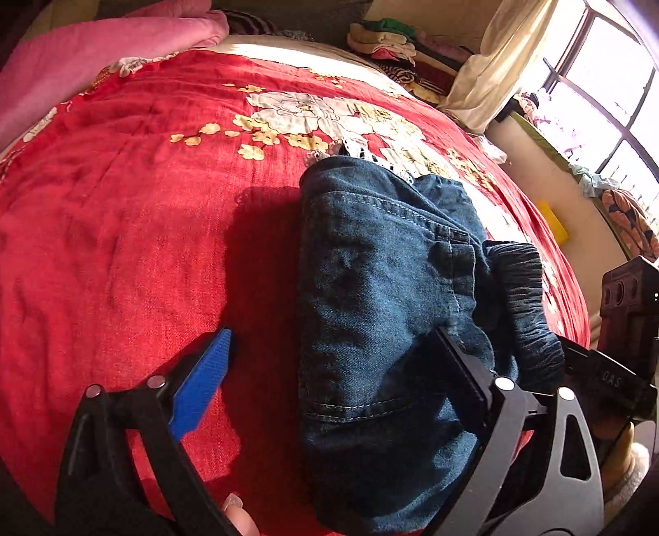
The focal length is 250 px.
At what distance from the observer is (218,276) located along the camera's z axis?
0.122m

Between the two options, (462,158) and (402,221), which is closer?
(402,221)

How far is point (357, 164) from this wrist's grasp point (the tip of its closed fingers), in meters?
0.091

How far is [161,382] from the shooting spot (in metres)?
0.062

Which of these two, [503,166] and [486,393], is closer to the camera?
[486,393]

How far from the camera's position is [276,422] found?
0.092 m

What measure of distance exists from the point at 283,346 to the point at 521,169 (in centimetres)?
192.3

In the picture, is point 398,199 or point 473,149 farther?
point 473,149

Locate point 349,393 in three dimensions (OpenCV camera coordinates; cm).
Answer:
(0.7, 4.4, 7.8)

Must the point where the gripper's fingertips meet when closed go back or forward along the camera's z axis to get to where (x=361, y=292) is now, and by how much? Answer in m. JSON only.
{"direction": "back", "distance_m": 0.036}

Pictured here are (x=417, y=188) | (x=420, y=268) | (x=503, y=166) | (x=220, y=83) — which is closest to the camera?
(x=420, y=268)

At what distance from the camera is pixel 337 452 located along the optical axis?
0.236 feet

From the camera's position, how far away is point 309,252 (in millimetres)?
108

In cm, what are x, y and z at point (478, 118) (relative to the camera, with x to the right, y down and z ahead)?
(100.0, -96.4, 127.4)

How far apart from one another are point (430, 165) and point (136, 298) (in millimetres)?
336

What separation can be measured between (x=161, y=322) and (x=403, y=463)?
0.118 metres

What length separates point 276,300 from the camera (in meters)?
0.125

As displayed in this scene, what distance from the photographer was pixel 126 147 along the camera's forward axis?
0.502 ft

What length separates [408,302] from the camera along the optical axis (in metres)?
0.100

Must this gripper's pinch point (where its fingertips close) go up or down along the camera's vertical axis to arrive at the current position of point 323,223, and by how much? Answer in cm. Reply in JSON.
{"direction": "up", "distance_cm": 5.2}

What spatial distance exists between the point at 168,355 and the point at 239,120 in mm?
226

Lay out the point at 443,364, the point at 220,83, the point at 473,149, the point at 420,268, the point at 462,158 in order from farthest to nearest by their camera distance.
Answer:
the point at 473,149
the point at 462,158
the point at 220,83
the point at 420,268
the point at 443,364

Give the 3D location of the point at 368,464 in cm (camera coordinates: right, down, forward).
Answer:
(1.4, 7.1, 6.9)

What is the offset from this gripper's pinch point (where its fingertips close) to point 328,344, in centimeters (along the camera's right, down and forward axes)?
(0.0, -0.6, -4.3)

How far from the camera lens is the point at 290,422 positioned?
94 millimetres

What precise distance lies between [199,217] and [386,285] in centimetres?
11.5

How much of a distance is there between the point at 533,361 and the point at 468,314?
0.160 feet
